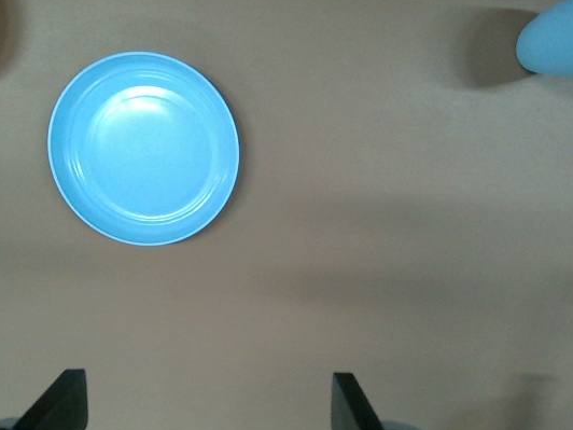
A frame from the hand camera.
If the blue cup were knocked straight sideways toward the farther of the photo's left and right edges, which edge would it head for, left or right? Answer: left
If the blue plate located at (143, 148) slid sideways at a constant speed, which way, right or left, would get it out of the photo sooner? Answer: left
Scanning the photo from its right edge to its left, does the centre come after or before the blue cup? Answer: after
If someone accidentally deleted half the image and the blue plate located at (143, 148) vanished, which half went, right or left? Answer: left
